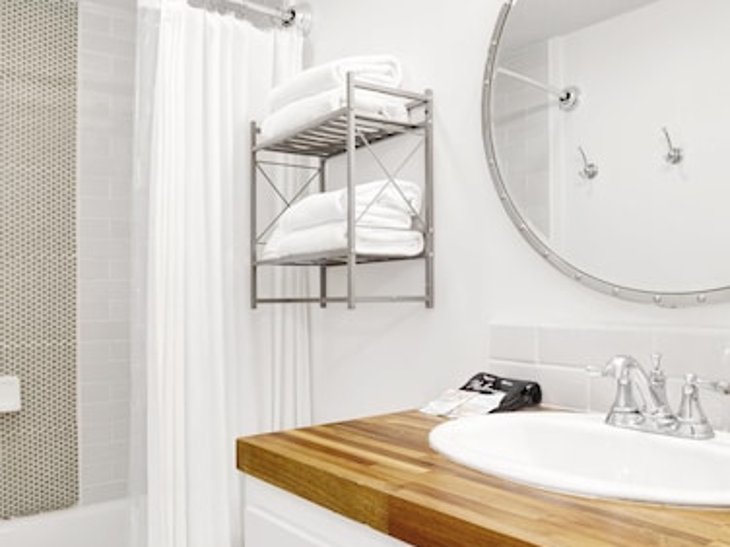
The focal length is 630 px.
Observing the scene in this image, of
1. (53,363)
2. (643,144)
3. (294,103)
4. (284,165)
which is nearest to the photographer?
(643,144)

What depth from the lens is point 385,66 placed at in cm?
157

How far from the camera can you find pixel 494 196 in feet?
4.78

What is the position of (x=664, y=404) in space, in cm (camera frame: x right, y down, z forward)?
(47, 21, 105)

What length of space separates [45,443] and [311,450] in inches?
69.4

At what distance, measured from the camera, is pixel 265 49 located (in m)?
1.87

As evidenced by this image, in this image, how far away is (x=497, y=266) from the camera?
1433 mm

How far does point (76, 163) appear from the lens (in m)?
2.39

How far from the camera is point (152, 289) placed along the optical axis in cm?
159

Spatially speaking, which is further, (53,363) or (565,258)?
(53,363)

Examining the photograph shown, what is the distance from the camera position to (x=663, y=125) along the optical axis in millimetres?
1192

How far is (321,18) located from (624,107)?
108 centimetres

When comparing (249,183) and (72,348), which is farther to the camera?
(72,348)

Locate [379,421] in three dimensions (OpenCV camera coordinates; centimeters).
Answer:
(2, 29, 123)

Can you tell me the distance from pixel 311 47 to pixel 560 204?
107 centimetres

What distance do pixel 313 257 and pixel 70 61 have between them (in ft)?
5.16

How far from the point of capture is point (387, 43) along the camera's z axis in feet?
5.74

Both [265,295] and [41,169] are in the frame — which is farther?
[41,169]

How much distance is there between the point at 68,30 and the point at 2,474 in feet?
5.67

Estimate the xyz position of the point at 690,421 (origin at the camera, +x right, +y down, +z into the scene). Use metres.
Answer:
(0.50, 0.23, 1.03)

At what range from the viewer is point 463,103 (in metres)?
1.54

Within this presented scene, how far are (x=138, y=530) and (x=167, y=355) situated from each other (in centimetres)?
47

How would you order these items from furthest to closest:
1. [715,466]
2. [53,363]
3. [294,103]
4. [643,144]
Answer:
[53,363], [294,103], [643,144], [715,466]
